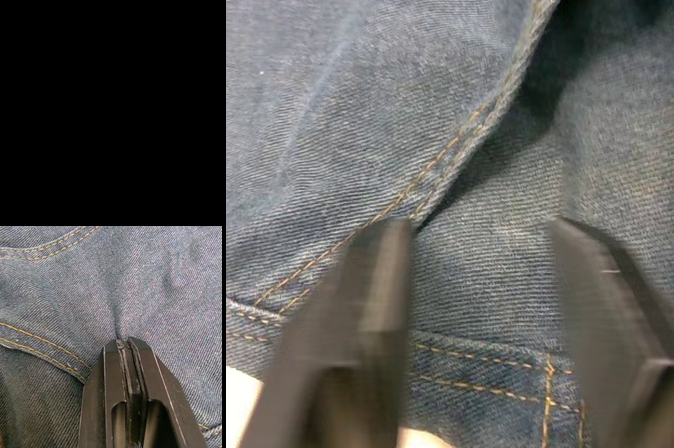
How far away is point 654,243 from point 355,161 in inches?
2.93

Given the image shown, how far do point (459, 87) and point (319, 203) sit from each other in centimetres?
4.7

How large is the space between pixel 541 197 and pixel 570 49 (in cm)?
3.8

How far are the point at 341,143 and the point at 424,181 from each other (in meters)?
0.025

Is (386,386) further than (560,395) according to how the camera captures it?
No

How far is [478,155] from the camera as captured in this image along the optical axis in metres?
0.106

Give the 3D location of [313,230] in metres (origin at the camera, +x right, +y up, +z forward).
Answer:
(-0.035, -0.002, 0.108)

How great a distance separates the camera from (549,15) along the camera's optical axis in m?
0.096

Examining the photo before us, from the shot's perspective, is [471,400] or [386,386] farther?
[471,400]

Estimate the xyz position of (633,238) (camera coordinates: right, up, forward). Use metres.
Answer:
(0.040, -0.003, 0.091)

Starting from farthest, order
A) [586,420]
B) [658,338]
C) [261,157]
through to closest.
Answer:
[261,157] > [586,420] > [658,338]

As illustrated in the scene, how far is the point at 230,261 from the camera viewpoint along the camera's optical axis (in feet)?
0.362

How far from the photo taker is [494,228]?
0.343 ft

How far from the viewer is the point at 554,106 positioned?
0.107m

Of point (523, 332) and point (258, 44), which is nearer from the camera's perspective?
point (523, 332)

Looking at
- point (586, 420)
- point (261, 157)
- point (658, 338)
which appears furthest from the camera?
point (261, 157)

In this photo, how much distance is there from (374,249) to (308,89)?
69 millimetres

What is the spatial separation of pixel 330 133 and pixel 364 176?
0.054ft

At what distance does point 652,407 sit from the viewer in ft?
0.200

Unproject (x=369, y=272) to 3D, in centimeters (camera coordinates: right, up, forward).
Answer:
(-1.4, -0.8, 7.2)

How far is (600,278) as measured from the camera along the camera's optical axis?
72 millimetres

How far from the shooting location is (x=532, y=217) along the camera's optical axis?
0.341 feet

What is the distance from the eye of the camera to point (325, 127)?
0.115 metres
